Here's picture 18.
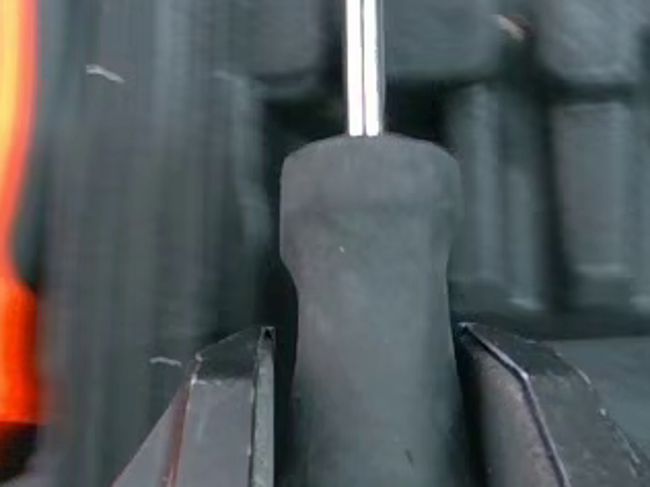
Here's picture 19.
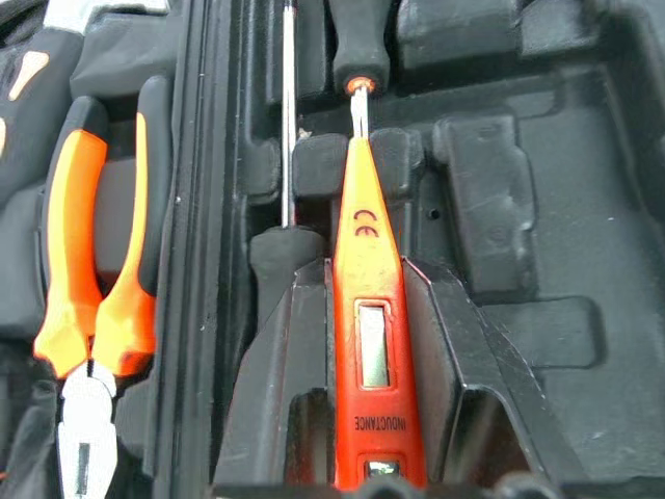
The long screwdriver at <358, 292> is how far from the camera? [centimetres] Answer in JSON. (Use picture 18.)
{"answer_cm": 8.4}

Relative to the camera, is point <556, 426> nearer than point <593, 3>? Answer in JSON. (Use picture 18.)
{"answer": true}

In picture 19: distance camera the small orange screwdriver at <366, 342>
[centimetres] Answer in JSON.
{"answer_cm": 8.3}

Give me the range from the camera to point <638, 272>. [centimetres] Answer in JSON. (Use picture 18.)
{"answer_cm": 10.2}

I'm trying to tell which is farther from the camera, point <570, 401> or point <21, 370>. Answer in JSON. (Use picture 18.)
{"answer": "point <21, 370>"}

